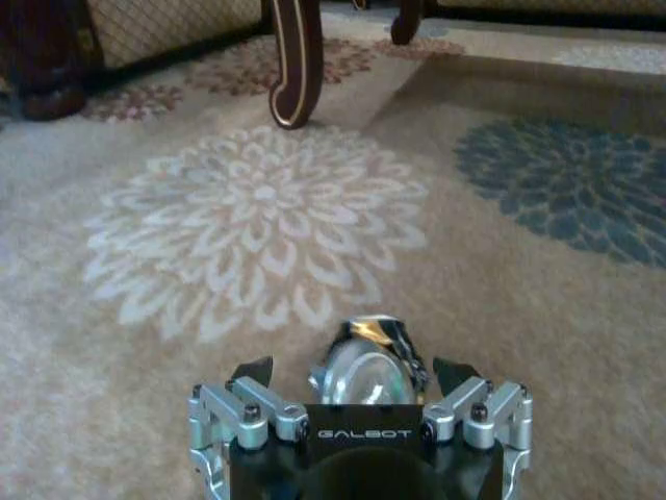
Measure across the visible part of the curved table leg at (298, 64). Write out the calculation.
Physical size ~ 7.7 cm
Edge pixels: (280, 64), (322, 65)
Size in pixels = sqrt((322 - 280)**2 + (65 - 64)**2) = 42 px
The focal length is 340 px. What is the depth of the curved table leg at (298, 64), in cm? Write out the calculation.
Depth = focal length * physical size / size in pixels = 340 * 7.7 / 42 = 62.3 cm
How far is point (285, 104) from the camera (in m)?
0.631
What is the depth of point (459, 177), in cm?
49.6
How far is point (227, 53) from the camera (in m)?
1.086
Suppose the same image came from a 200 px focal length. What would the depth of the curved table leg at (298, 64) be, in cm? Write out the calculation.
Depth = focal length * physical size / size in pixels = 200 * 7.7 / 42 = 36.7 cm
